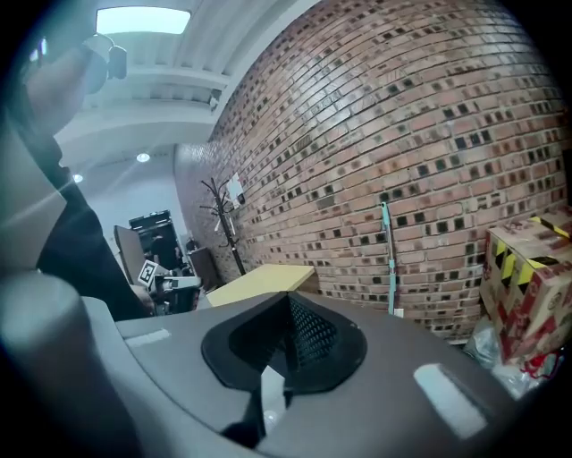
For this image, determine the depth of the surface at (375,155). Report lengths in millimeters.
~487 mm.

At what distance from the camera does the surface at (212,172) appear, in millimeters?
~1669 mm.

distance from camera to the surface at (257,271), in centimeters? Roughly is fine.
~117 cm.

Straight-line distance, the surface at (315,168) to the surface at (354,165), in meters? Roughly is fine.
~0.22 m.

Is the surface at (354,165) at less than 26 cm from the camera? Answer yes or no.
No.

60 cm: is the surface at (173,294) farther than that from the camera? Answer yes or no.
No.

